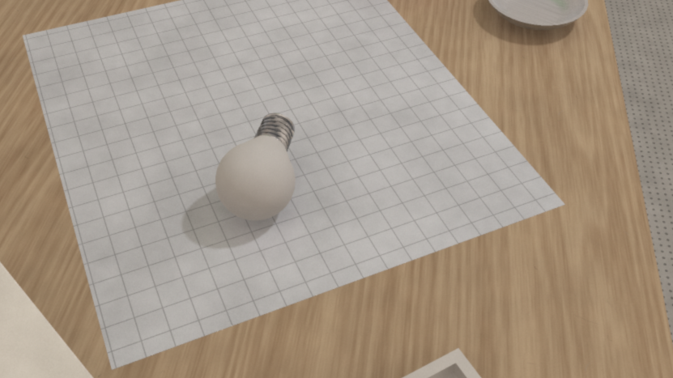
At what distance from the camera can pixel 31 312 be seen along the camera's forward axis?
1.202 feet

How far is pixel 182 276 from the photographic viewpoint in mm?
483

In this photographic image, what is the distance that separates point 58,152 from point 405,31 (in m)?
0.318

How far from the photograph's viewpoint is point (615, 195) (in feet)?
1.759

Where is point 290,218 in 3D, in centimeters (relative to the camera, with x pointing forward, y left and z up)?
(51.8, 3.3, -2.1)

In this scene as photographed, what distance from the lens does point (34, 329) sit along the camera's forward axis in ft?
1.182

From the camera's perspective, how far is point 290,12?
69.0 cm

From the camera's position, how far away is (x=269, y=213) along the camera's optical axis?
49.2cm

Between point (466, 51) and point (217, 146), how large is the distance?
0.242 metres

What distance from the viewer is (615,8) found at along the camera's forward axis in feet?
7.381

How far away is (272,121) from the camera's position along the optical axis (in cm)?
52.9

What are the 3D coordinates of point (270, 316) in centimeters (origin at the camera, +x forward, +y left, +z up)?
(46.3, 4.2, -8.0)

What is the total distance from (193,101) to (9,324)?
28.1 centimetres

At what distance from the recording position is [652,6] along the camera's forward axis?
7.418ft

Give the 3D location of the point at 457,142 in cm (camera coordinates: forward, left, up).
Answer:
(57.3, -9.5, 3.7)

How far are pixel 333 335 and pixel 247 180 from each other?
0.114 metres

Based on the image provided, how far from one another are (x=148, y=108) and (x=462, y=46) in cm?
28.0
